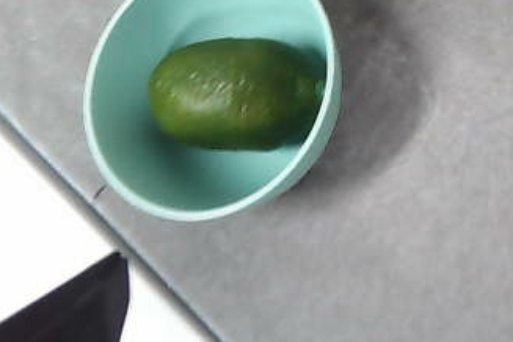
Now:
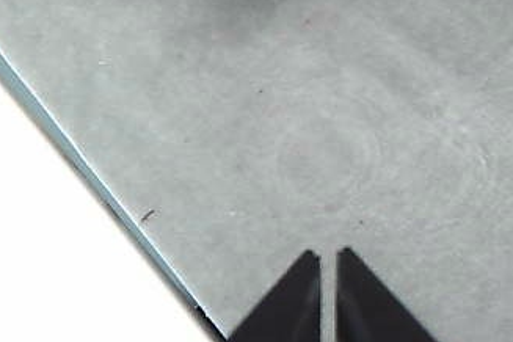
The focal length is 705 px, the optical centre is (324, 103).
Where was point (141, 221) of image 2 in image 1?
[94, 199]
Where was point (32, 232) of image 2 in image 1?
out of view
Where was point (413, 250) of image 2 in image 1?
[362, 194]
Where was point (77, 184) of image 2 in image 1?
[28, 168]
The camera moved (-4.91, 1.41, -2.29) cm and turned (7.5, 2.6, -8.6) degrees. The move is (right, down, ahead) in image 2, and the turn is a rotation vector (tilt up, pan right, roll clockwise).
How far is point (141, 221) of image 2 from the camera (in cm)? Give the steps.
Same point in image 1: (94, 199)
Lens distortion: small
With the camera's turn undone = (94, 199) rotated by (-7.5, -2.6, 8.6) degrees = (33, 257)
Shift in x = 33 - 141 = -108 px
Pixels from centre = 33 - 324 = -291 px
Depth = (focal length * move right - pixels from centre * move ahead) / shift = (705 * (-4.91) - (-291) * (-2.29)) / (-108) = (-3461.55 - 666.39) / (-108) = -4127.94 / (-108) = 38.2 cm
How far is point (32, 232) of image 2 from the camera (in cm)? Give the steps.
Same point in image 1: out of view, so can't triangulate
Depth ~ 39.5 cm
